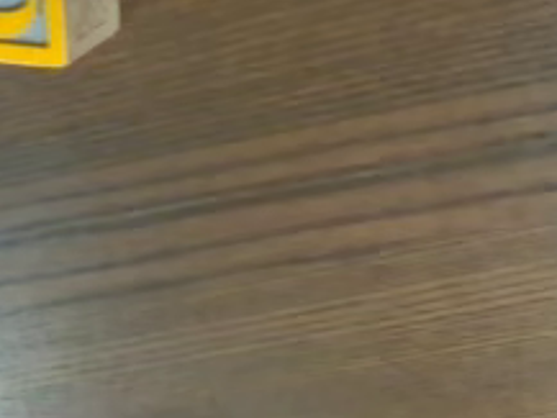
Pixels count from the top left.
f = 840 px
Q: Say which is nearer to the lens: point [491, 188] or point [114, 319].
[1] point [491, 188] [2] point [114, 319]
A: 1
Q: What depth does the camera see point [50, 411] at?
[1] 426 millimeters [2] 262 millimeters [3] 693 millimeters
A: 2
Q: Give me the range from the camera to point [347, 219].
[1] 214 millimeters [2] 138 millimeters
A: 1
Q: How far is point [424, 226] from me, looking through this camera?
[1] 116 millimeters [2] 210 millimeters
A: 2
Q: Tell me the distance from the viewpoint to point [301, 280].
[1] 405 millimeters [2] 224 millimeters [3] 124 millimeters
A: 2
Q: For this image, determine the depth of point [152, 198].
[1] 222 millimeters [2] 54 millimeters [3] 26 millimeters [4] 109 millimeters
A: 1
